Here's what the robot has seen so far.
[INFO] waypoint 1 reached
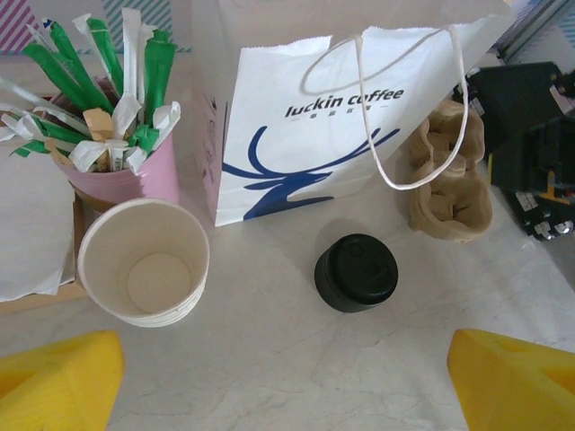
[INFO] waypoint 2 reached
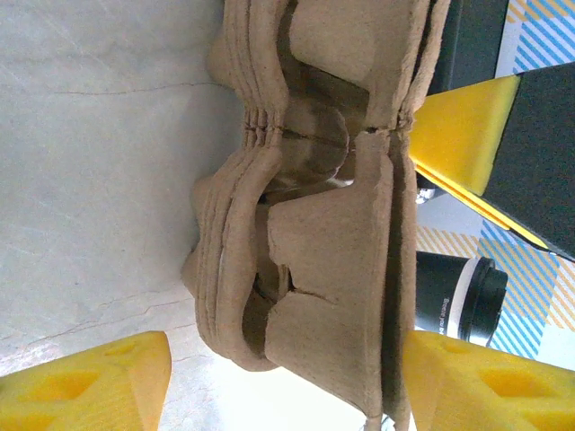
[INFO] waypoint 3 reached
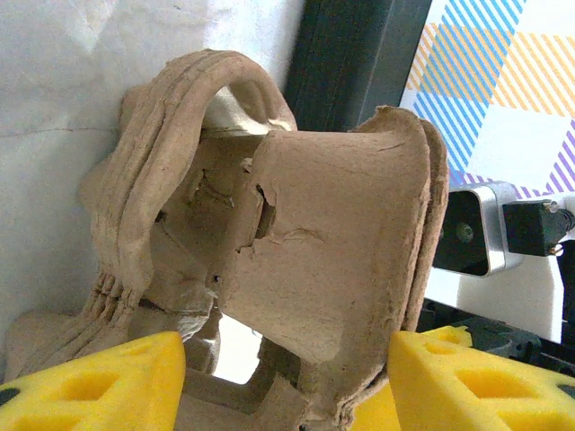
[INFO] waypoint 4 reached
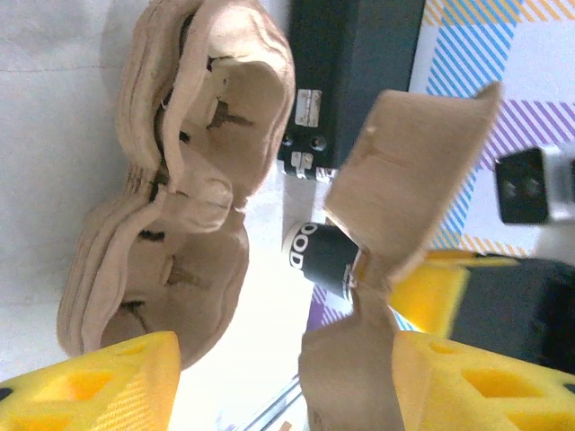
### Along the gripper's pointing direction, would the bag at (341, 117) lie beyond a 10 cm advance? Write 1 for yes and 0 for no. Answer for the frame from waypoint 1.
1

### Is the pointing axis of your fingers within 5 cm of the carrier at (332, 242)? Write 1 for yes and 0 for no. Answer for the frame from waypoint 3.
1

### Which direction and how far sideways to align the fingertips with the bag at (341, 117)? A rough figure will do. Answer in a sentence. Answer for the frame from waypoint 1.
The off-center distance of the bag at (341, 117) from the gripper centerline is 5 cm right.

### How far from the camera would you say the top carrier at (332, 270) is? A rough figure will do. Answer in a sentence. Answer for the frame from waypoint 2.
The picture puts the top carrier at (332, 270) at a depth of 11 cm.

